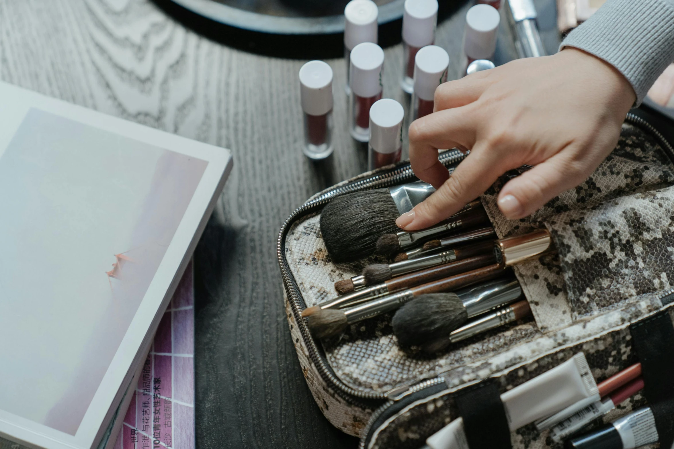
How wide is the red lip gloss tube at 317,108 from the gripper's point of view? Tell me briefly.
Just about 2.0 centimeters.
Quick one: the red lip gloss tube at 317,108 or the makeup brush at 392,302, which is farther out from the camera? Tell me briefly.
The red lip gloss tube.
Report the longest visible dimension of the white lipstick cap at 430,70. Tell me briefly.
My estimate is 3.7 centimeters.
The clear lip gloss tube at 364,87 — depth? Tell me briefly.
The camera is 54.7 centimeters from the clear lip gloss tube at 364,87.
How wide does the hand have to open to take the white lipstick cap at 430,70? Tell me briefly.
About 2.2 centimeters.
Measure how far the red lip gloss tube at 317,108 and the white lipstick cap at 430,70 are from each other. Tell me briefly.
That's roughly 8.1 centimeters.
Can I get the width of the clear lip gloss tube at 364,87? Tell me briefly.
It's about 2.1 centimeters across.
